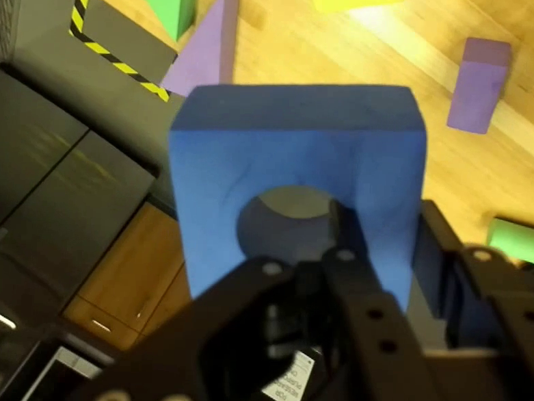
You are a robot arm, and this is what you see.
- Which has fewer pixel columns between it and the image's left edge: the yellow-and-black strip or the blue block at (x=262, y=137)?
- The yellow-and-black strip
- If the purple block at (x=484, y=68) and the yellow-and-black strip got mixed up and traded places, where would the yellow-and-black strip sit relative to the purple block at (x=484, y=68) afterward, left or right?
- Right
- Would 'it's to the right of the purple block at (x=484, y=68)' be a correct hint for locating the blue block at (x=262, y=137) in this photo?
- No
- If someone said the purple block at (x=484, y=68) is farther from the camera than the yellow-and-black strip, would they be wrong or right?
- Wrong
- To make 'the yellow-and-black strip is ___ the camera than the purple block at (x=484, y=68)' true, which would you put in the blank, farther from or closer to?
- Farther from
